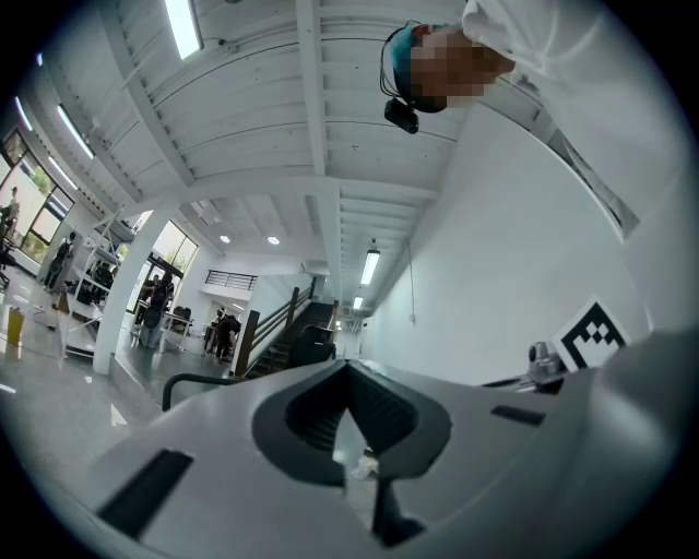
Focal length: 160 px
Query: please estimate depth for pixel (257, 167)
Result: around 1555 millimeters
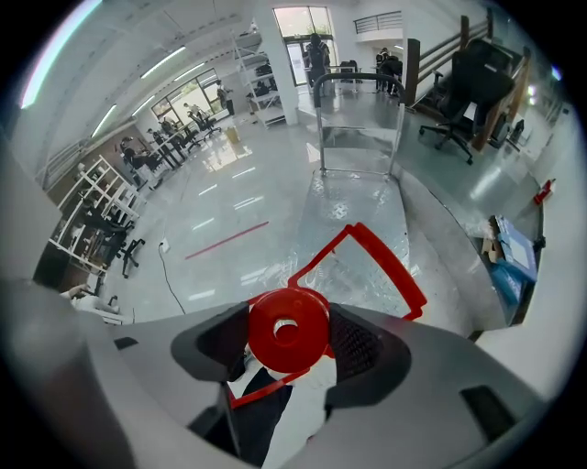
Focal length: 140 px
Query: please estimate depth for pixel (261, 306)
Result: around 94 millimeters
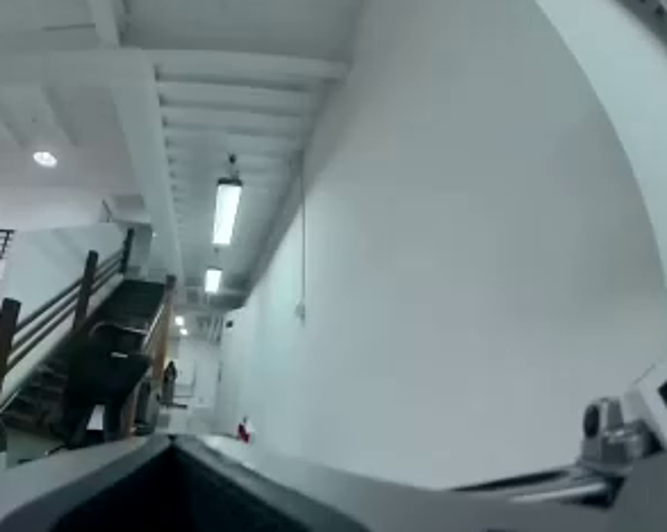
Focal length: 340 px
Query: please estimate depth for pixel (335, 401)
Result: around 1573 millimeters
